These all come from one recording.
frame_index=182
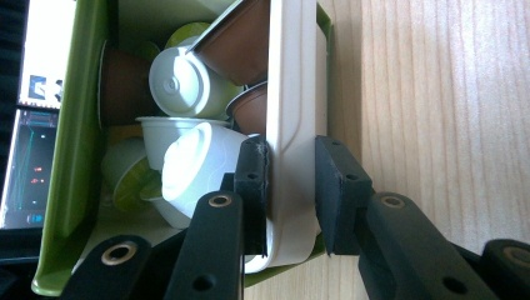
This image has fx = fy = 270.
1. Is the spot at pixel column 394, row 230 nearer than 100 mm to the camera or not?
yes
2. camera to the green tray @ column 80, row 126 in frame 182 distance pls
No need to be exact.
about 108 mm
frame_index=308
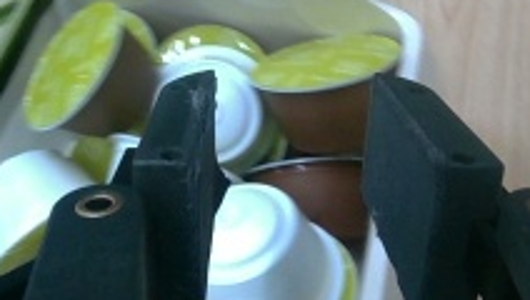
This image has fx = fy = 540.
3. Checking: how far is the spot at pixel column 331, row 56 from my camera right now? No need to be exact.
about 185 mm
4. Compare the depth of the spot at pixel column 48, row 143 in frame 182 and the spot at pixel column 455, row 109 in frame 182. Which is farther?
the spot at pixel column 48, row 143 in frame 182
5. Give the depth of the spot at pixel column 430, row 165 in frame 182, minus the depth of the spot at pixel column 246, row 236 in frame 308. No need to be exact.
-47 mm
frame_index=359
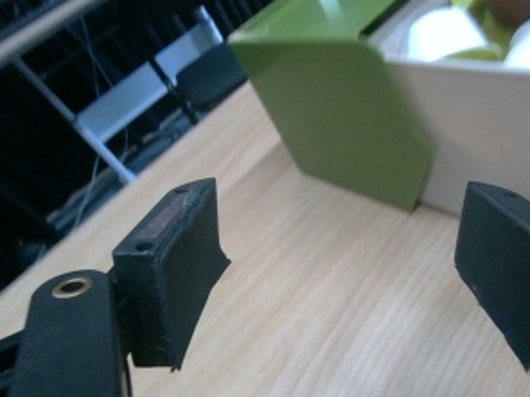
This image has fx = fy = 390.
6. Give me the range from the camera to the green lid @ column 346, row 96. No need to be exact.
about 215 mm
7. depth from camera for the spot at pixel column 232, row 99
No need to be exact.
about 535 mm
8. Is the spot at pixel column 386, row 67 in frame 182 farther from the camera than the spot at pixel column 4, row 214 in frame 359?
no
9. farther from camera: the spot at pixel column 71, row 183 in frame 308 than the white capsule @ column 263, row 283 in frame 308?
yes
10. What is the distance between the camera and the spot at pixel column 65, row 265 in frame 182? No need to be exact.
about 94 mm
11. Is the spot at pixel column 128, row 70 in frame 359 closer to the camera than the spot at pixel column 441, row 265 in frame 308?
no
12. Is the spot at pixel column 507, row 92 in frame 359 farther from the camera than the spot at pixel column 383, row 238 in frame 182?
yes
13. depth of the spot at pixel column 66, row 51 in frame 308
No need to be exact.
about 197 mm
